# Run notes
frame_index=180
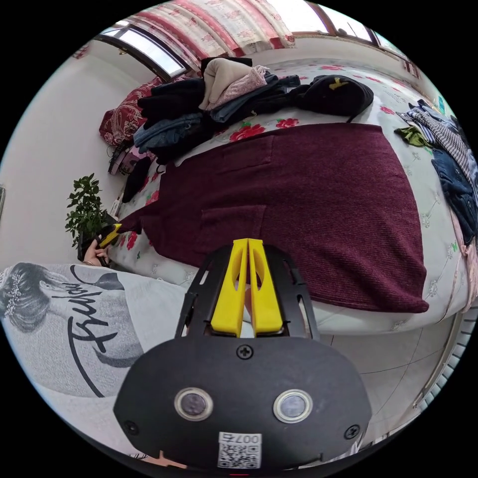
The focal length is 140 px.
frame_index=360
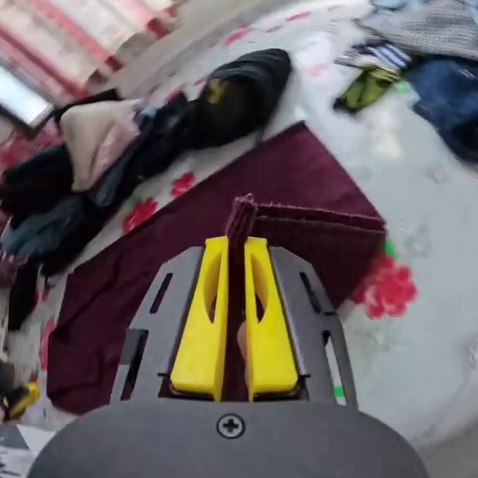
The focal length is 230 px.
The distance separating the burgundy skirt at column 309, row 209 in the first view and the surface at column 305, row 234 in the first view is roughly 0.053 metres.
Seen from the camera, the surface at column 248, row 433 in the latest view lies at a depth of 0.041 metres.
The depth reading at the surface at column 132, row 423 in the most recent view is 0.040 metres.
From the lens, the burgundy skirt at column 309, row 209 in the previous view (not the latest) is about 0.249 metres away.
